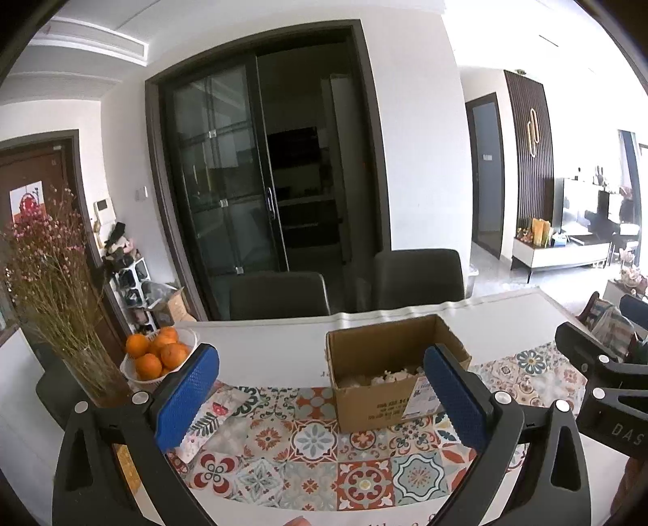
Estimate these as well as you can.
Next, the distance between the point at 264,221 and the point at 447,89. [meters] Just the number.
1.543

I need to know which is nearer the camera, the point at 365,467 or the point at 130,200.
point at 365,467

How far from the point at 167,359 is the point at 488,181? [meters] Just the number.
4.099

